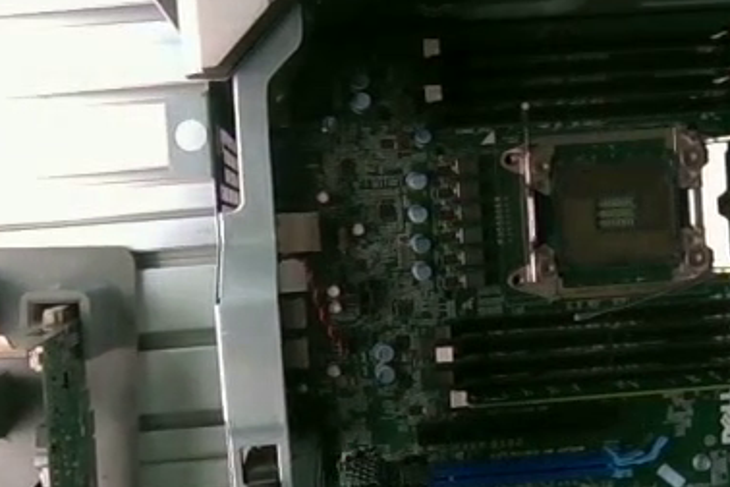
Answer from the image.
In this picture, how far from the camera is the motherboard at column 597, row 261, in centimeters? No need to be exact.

Its depth is about 35 cm.

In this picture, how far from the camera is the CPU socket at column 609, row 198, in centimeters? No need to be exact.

Its depth is about 35 cm.

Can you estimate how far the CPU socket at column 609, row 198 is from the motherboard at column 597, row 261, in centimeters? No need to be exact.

My estimate is 3 cm.

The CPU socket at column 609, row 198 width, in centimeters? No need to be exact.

Around 8 cm, I'd say.

